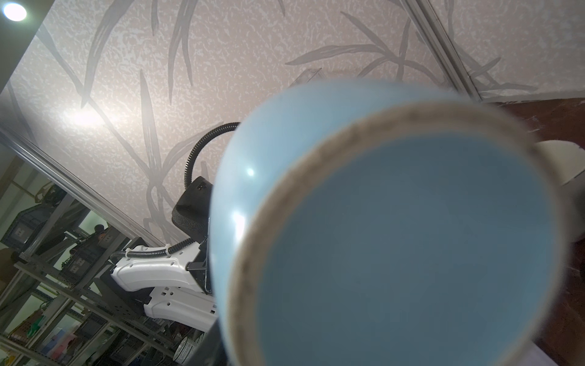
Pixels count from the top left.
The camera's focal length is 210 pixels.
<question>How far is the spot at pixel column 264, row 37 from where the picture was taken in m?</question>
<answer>0.558 m.</answer>
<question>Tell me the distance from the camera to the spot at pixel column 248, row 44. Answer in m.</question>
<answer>0.561 m.</answer>
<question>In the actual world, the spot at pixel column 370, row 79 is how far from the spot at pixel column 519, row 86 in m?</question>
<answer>0.338 m.</answer>
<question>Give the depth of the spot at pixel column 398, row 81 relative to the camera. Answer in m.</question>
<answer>0.607 m.</answer>
